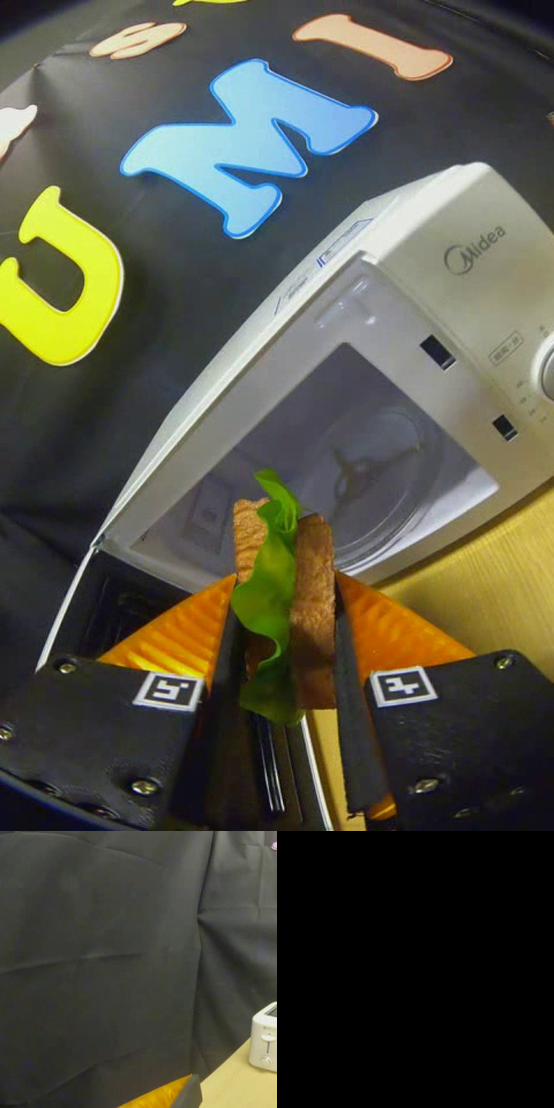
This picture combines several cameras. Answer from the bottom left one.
What depth would a depth sensor at the camera report for the surface at (133, 1003) (inches)? Use a full sentence.
From the viewpoint of this photo, the surface at (133, 1003) is 29.7 inches away.
How far away from the viewer does the surface at (82, 1022) sit (inches)? Use a full sentence.
From the look of it, the surface at (82, 1022) is 25.6 inches from the camera.
how far away is the surface at (202, 833) from the camera in this shot
I need it in inches. Use a full sentence.
From the viewpoint of this photo, the surface at (202, 833) is 34.6 inches away.
how far away is the surface at (169, 855) from the camera in this shot
I need it in inches. Use a full sentence.
In camera coordinates, the surface at (169, 855) has a depth of 31.2 inches.
how far between the surface at (169, 855) and the surface at (107, 999)
I need it in inches. Use a full sentence.
The direct distance between the surface at (169, 855) and the surface at (107, 999) works out to 26.6 inches.
